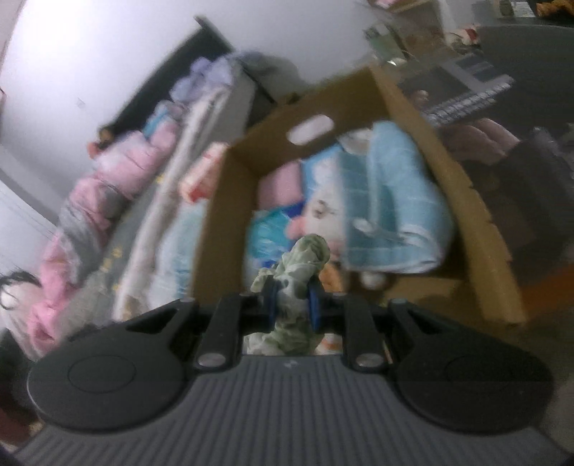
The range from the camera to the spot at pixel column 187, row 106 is 1531mm.
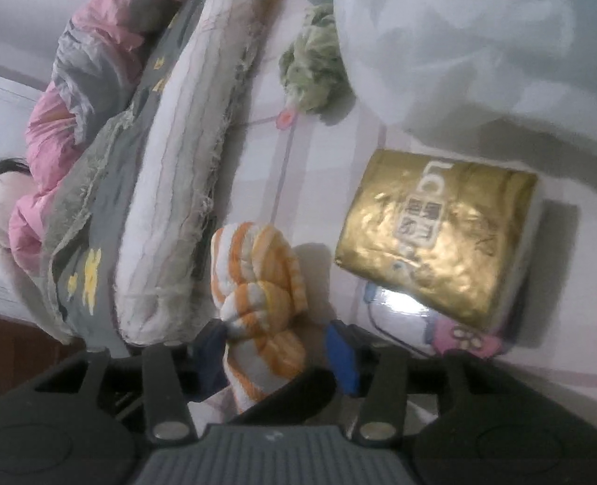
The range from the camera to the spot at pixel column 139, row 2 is 756mm.
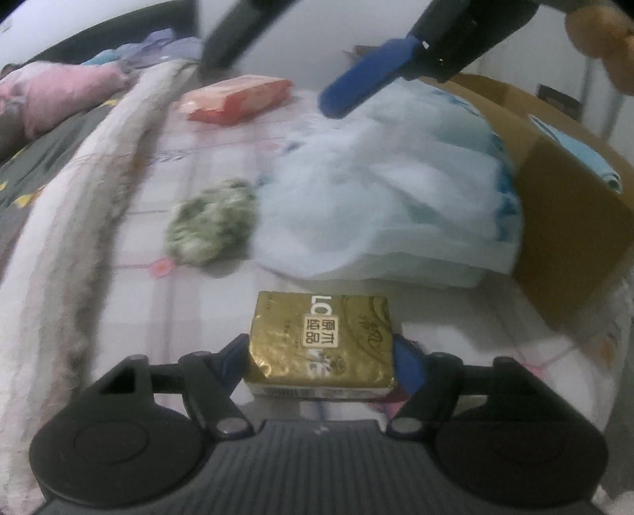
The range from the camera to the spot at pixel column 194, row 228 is 200mm.
